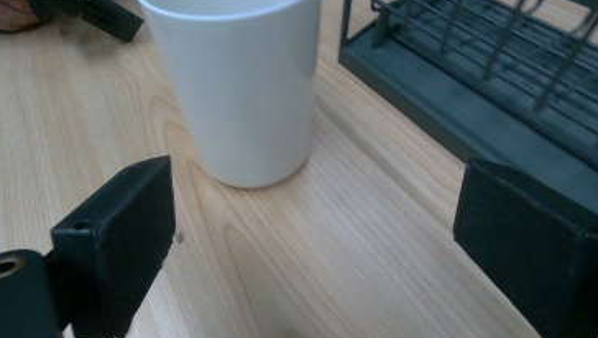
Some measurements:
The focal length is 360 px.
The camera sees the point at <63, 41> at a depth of 287 millimetres.
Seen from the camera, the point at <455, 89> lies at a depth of 215 millimetres.
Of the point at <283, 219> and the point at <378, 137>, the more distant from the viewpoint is the point at <378, 137>.
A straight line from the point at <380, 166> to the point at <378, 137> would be 23 millimetres long.
